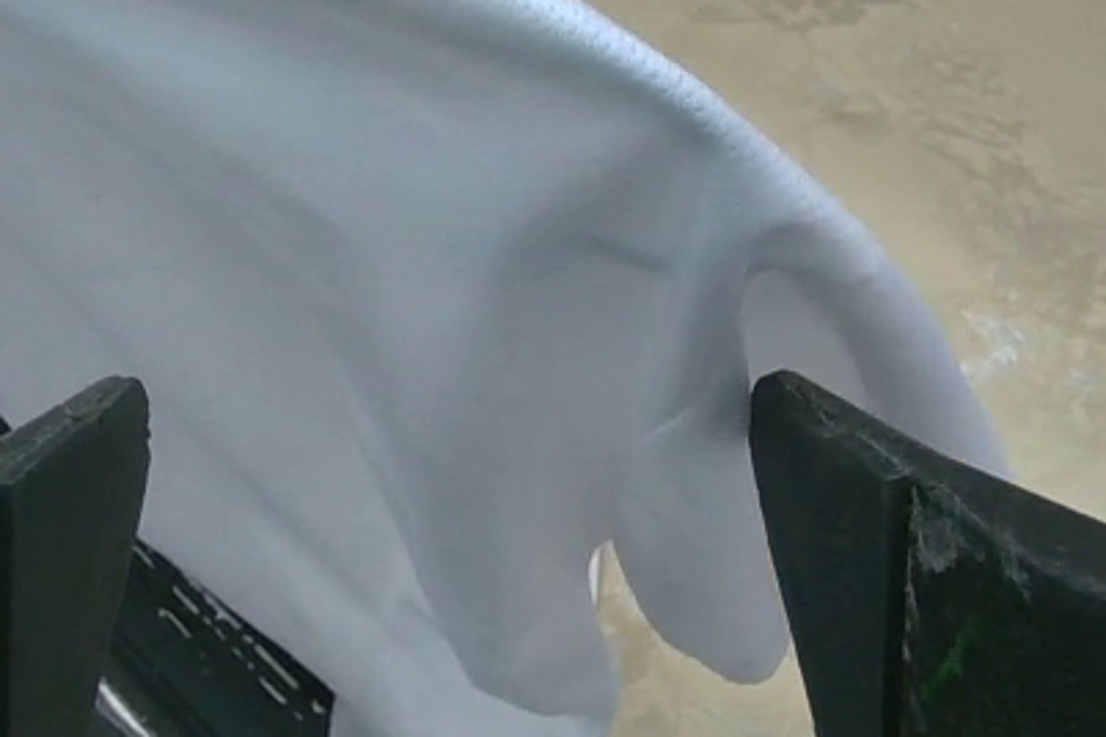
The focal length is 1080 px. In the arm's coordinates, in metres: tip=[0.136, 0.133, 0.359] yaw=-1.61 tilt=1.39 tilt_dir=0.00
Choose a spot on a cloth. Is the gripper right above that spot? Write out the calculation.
Cloth: at (166, 103)
Spot straight below the gripper: (630, 701)
Gap right in the image ~ -0.037 m
Gap up in the image ~ 0.039 m
Image right, in the arm's axes = (cos(yaw), sin(yaw)) = (cos(-1.61), sin(-1.61)) = (-0.039, -0.999)
Image up, in the arm's axes = (-sin(yaw), cos(yaw)) = (0.999, -0.039)
Move = gap right * image right + gap up * image up = -0.037 * (-0.039, -0.999) + 0.039 * (0.999, -0.039) = (0.040, 0.035) m
New position = tip + move = (0.136, 0.133) + (0.040, 0.035) = (0.176, 0.168) m
Distance to move = sqrt(0.040**2 + 0.035**2) = 0.053 m
Lined up (within 0.02 m)? 0.053 >= 0.02, so no
